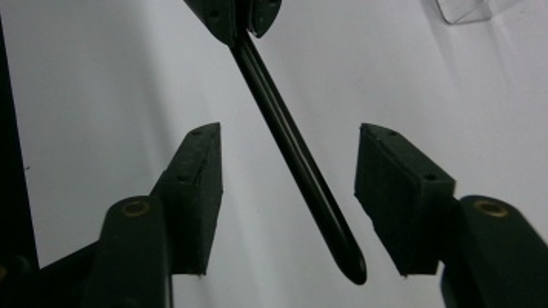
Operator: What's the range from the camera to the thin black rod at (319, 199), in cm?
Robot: 8.9 centimeters
